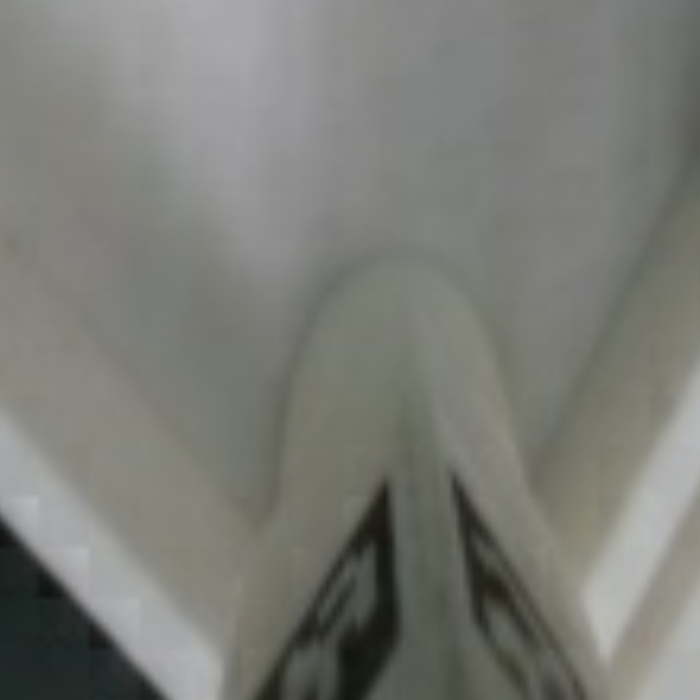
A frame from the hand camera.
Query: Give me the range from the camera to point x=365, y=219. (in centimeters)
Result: 14.5 cm
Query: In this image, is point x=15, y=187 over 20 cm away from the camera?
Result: no
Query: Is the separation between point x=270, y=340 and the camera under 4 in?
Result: no
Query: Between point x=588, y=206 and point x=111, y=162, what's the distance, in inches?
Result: 2.7 in
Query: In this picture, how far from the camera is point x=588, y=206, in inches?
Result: 5.7 in
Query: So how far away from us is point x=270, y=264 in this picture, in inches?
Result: 5.8 in
